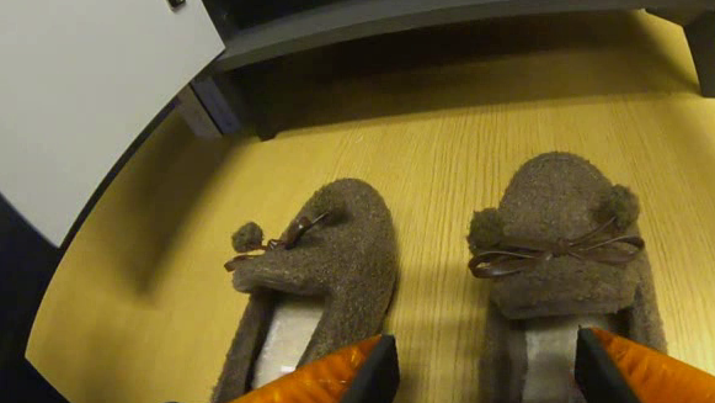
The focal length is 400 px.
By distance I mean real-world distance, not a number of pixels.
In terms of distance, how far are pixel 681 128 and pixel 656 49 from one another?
0.159m

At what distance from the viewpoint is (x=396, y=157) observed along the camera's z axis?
1.131ft

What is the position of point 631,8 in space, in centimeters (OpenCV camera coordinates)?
(18.8, -16.1, 19.9)

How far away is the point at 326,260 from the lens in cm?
21.8

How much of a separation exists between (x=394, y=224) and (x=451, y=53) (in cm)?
27.7

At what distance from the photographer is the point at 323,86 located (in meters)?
0.490

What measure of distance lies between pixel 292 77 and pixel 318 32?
0.267 metres

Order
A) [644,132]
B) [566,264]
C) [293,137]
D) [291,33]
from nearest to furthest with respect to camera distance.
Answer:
[566,264] < [644,132] < [291,33] < [293,137]

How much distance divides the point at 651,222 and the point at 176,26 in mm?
414

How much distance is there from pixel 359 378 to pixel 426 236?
0.169 metres

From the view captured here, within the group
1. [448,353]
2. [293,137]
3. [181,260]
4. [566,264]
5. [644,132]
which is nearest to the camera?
[566,264]

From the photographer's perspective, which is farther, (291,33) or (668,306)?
(291,33)

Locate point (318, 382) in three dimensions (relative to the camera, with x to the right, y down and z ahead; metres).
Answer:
(-0.017, 0.068, 0.121)

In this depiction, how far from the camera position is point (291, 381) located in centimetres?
12.1

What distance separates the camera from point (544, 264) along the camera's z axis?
0.153 meters

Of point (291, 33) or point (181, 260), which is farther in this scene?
point (181, 260)

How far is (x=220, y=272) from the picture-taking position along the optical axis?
329mm

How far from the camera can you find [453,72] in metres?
0.409

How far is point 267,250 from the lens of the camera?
0.729 feet

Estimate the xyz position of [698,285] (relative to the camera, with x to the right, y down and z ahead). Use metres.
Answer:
(0.194, 0.064, 0.163)

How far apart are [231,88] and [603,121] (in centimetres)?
39.3

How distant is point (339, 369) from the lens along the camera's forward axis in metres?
0.131

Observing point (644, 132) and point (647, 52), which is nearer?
point (644, 132)
